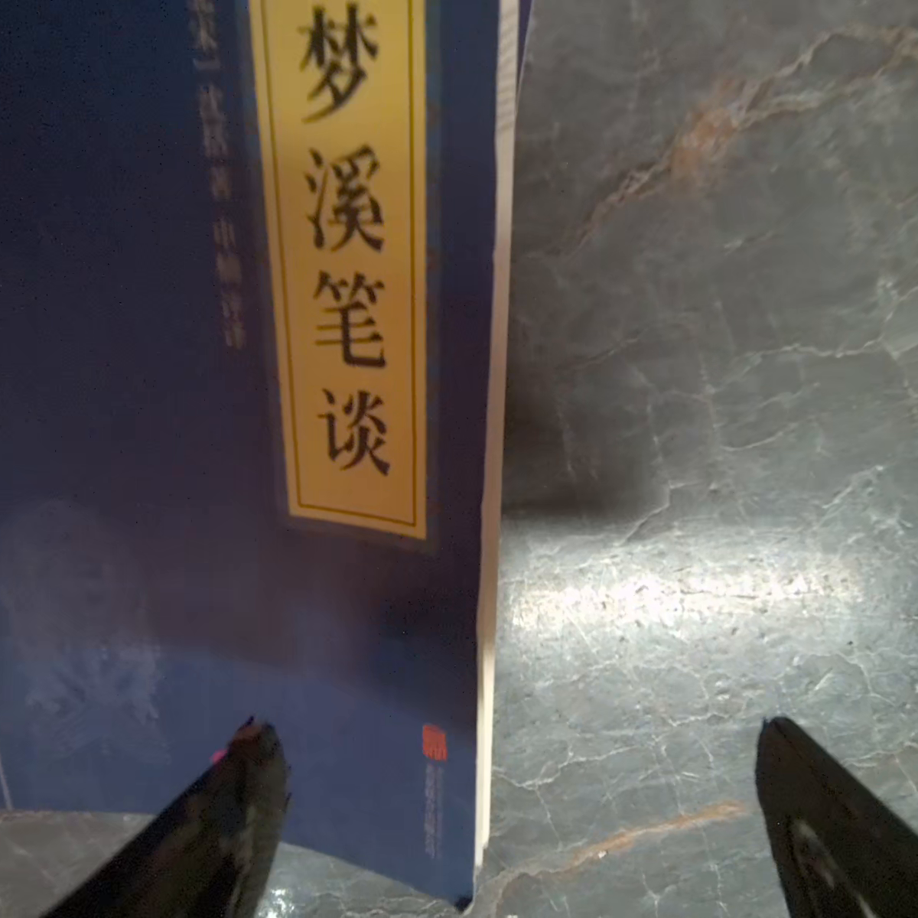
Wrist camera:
Operator: Where's the dark blue book at (110, 381) relative to the claw, left or right? Answer in a sentence.
Robot: From the hand's current position, the dark blue book at (110, 381) is to the left.
Operator: What's the z-distance of the dark blue book at (110, 381) from the camera? Answer in a sentence.
Robot: Relative to the camera, the dark blue book at (110, 381) sits at a depth of 105 millimetres.
